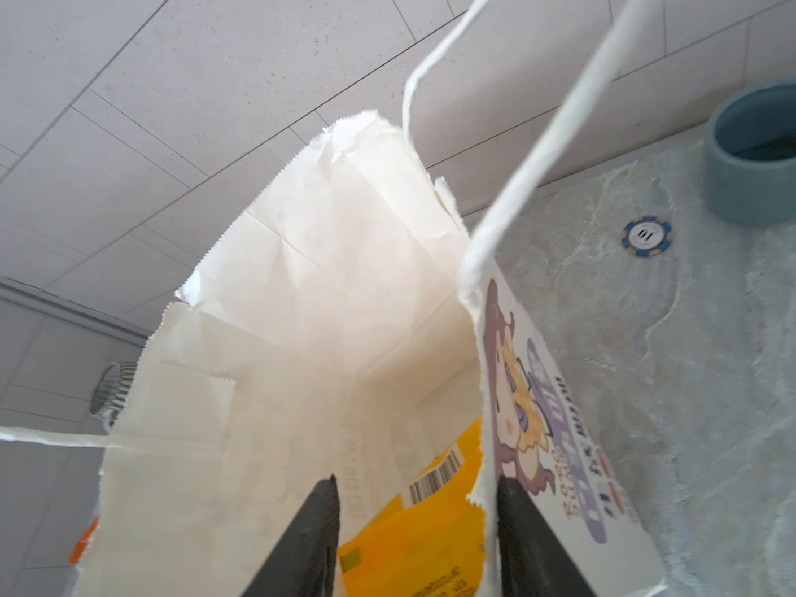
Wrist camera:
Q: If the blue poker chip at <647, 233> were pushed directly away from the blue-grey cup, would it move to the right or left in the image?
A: left
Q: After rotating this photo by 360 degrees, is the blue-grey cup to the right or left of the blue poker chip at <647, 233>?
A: right
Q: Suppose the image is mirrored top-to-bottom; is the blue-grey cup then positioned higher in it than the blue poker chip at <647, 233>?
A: no
